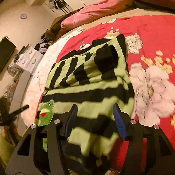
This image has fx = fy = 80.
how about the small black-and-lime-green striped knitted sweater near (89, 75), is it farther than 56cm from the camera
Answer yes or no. no
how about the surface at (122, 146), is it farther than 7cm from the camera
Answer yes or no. yes
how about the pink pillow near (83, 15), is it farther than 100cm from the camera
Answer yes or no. no
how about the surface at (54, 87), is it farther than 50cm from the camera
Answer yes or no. no
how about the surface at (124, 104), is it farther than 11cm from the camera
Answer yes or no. yes
